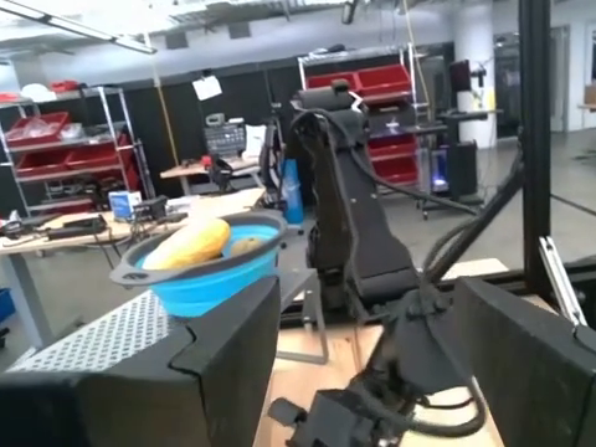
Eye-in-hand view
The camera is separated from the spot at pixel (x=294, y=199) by 13.3 ft.
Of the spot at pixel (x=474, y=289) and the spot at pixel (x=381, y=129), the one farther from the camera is the spot at pixel (x=381, y=129).
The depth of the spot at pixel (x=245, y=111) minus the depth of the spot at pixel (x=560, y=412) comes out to 13.5 ft.
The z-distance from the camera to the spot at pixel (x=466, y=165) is 12.2 ft.
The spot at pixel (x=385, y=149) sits 13.2 ft from the camera.
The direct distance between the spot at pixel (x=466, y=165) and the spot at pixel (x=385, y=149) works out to 2.7 ft.
